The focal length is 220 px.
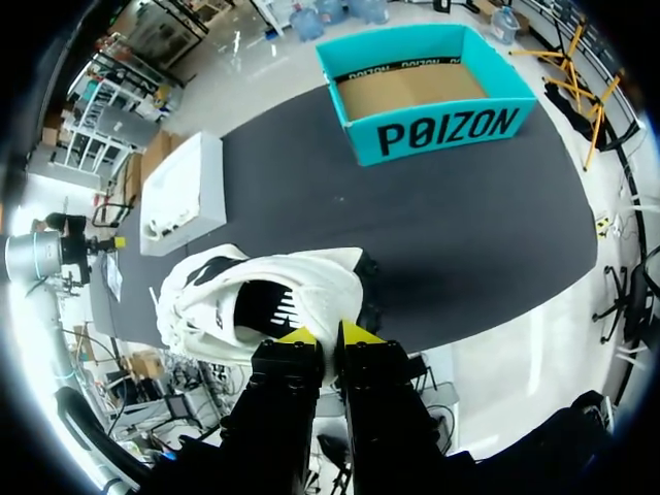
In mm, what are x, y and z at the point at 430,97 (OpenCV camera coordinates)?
(243, -360, 410)

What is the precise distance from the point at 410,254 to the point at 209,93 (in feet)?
9.493

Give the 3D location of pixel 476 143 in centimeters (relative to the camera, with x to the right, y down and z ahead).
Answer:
(33.1, -22.7, 37.9)

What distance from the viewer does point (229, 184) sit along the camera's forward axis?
55.9 cm

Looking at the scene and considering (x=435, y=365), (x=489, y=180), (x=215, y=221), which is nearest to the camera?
(x=489, y=180)

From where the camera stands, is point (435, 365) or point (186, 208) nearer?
point (186, 208)

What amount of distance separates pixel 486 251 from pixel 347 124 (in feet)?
1.171

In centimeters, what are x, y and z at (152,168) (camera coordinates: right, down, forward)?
(-170.5, -71.0, 145.8)

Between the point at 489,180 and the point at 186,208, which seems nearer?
the point at 489,180

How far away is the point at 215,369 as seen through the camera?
1.410 m

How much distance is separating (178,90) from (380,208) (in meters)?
3.694

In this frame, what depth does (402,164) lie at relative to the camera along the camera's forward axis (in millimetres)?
428

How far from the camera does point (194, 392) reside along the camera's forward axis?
123.0 cm

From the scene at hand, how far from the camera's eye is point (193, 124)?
1.880 metres

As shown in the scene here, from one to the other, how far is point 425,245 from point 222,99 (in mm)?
2500

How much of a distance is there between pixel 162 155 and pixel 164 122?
168.5 cm

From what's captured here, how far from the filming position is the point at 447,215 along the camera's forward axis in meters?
0.393

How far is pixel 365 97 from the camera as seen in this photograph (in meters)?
0.457

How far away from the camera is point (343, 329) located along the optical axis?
0.104 metres

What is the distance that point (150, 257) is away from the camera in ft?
2.226

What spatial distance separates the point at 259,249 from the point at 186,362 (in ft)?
5.993

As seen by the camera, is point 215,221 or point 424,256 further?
point 215,221

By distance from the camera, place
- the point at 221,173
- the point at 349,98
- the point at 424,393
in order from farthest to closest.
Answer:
the point at 424,393
the point at 221,173
the point at 349,98
